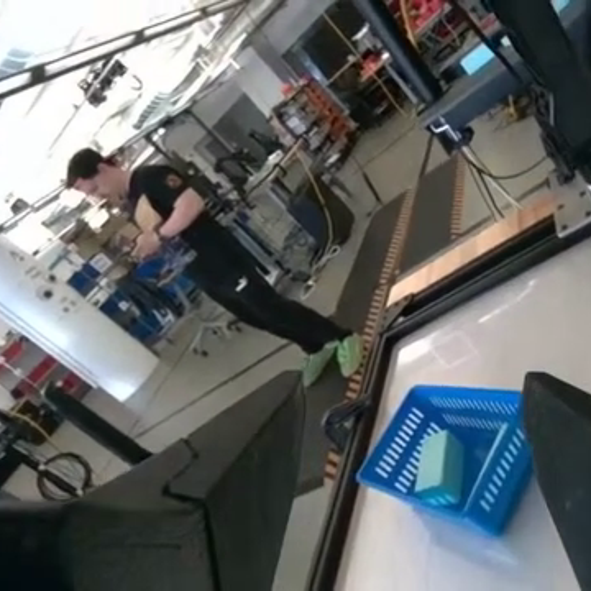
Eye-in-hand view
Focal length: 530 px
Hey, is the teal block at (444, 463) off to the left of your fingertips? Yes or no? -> no
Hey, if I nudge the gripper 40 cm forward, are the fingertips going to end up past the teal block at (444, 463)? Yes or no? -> yes
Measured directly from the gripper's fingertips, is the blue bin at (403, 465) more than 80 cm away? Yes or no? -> no
